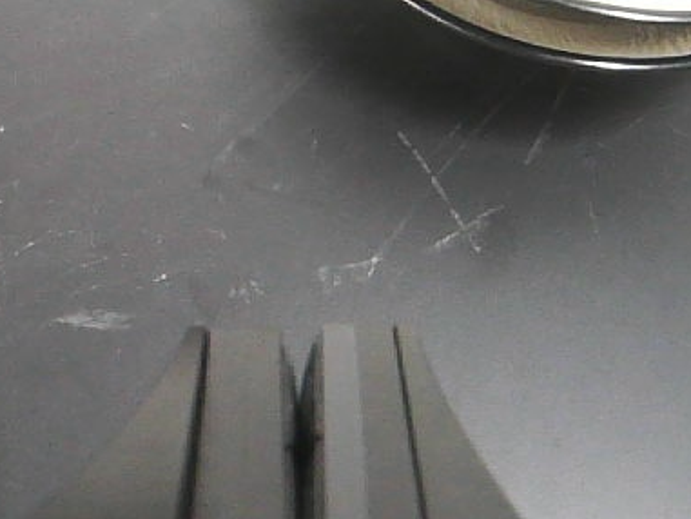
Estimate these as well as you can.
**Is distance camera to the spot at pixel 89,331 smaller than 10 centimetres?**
no

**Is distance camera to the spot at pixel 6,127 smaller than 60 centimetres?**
yes

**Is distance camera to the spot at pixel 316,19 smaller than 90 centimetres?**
yes

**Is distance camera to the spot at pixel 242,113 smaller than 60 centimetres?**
yes

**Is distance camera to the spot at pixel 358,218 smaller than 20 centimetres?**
no

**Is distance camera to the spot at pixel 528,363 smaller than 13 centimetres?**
no

